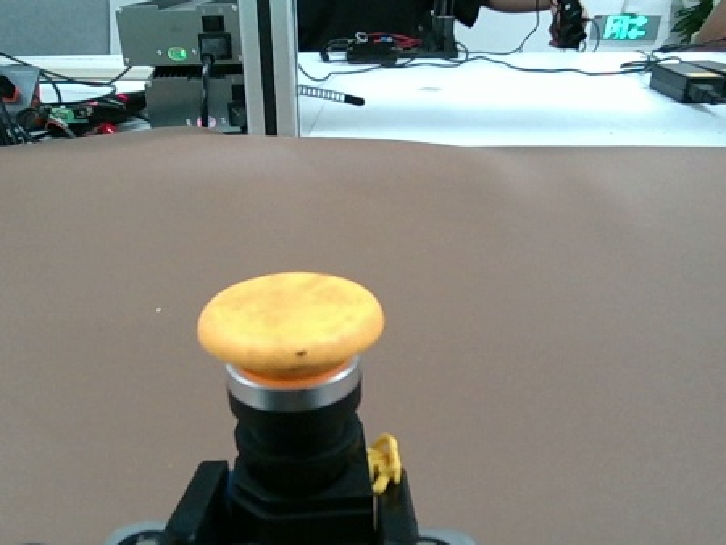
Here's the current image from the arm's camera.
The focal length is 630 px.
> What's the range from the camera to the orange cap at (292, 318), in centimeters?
The depth is 12.5 centimeters.
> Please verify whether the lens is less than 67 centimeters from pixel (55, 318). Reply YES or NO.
YES
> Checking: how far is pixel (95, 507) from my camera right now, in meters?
Close to 0.183 meters.
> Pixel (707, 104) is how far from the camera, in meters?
Approximately 0.745 meters.
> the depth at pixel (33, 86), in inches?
Pixel (33, 86) sits about 25.7 inches away.
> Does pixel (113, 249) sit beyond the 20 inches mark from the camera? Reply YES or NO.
NO
